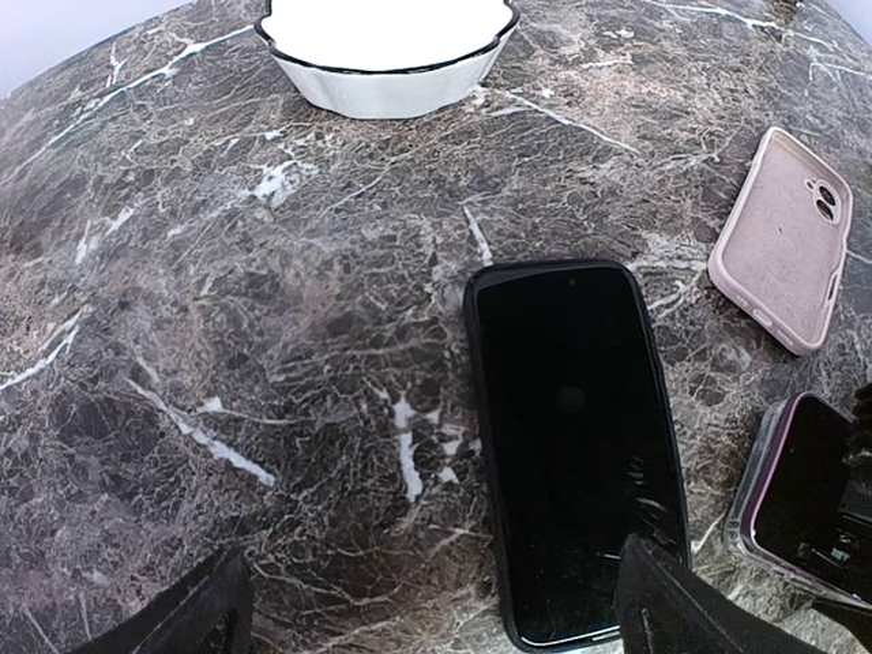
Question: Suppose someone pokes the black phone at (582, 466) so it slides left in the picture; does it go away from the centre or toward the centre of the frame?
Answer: Toward the centre.

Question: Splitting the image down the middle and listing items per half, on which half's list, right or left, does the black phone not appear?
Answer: Left.

